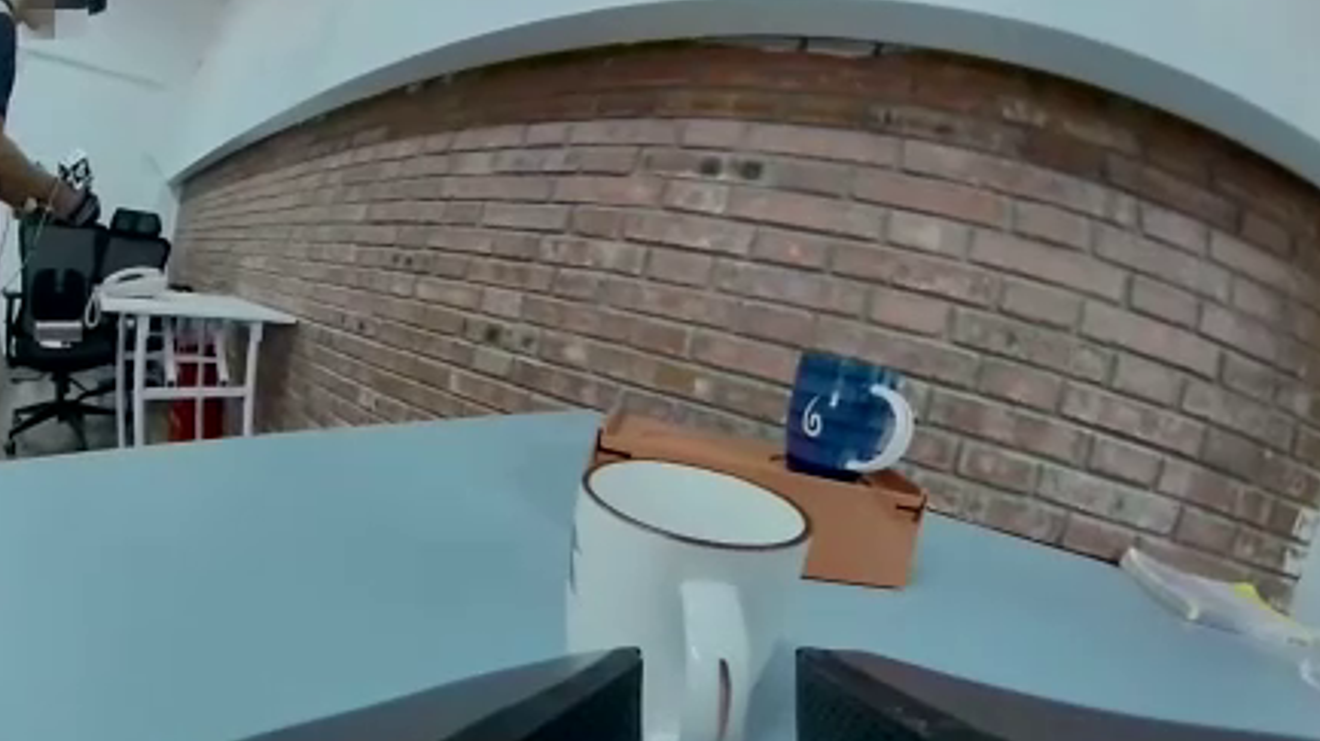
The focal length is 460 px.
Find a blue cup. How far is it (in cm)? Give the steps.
Location: (845, 410)
Edges: (842, 478), (859, 360)
Size in the image = √((859 − 842)² + (478 − 360)²) = 119 px
True size ≈ 8.3 cm
Depth = focal length × true size ÷ size in the image = 460 × 8.3 ÷ 119 = 32.1 cm
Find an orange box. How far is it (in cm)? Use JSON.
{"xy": [864, 535], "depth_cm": 31.6}
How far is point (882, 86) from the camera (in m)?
0.576
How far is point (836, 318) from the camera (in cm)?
63.5
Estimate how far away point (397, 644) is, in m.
0.160
